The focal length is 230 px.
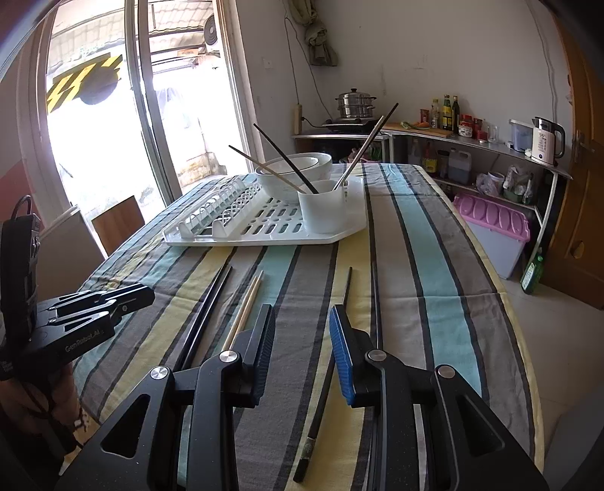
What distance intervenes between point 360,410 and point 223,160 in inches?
97.06

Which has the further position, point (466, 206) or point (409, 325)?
point (466, 206)

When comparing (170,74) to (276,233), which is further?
(170,74)

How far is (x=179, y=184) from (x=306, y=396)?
4.508ft

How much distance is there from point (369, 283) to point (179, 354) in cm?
22.6

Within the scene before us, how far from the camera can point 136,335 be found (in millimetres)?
229

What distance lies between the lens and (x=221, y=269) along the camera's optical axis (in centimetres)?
31.7

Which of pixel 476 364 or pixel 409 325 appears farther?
pixel 409 325

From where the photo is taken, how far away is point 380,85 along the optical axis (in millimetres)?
1332

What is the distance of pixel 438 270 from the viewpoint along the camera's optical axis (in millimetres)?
250

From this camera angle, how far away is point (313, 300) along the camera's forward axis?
0.249 m

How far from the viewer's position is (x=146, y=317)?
25.6 centimetres

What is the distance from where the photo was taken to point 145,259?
38.4cm

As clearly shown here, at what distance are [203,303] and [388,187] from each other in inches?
17.08

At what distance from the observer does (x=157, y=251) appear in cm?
40.0

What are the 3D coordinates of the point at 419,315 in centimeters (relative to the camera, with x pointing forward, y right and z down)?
(20.7, 12.1, 6.2)

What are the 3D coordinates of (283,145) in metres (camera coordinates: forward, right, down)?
(1.554, -0.123, -0.780)

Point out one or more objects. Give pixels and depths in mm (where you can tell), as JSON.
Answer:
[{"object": "pink-lidded bin", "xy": [495, 230], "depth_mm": 911}, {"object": "kettle", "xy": [544, 141]}]
